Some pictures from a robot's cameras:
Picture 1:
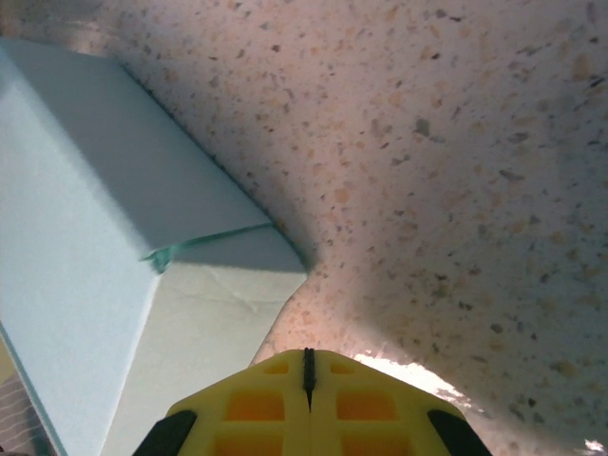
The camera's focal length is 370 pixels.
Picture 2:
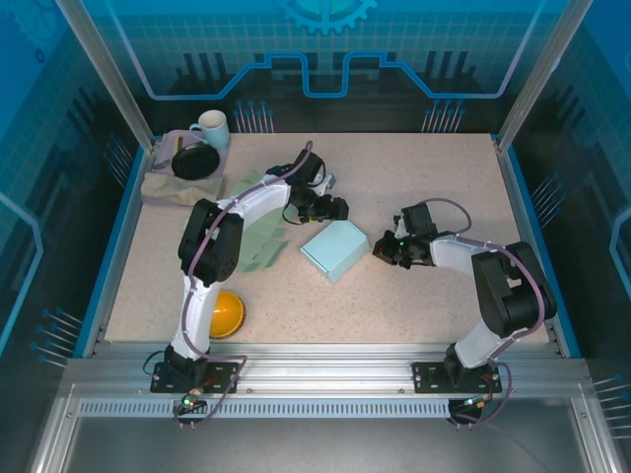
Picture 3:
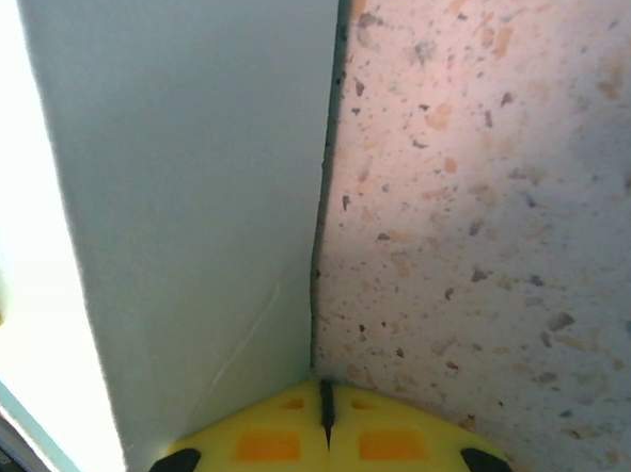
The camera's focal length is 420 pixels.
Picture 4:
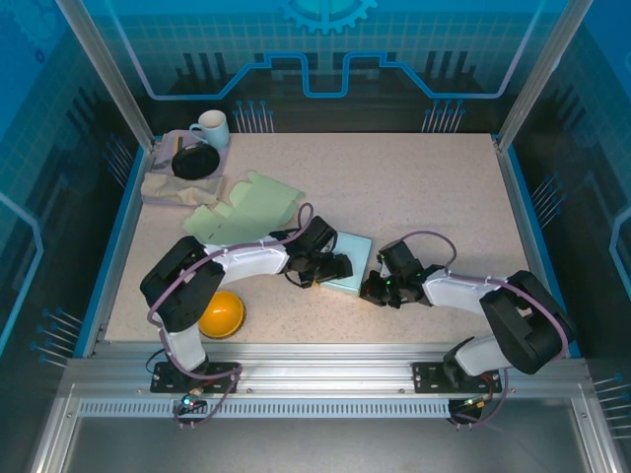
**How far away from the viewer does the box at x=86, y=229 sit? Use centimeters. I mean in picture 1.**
About 9.8 cm

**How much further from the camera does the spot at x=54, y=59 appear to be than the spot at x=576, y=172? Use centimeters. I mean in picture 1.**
About 5.8 cm

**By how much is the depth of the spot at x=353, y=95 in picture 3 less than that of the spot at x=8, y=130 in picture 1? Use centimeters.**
5.4 cm

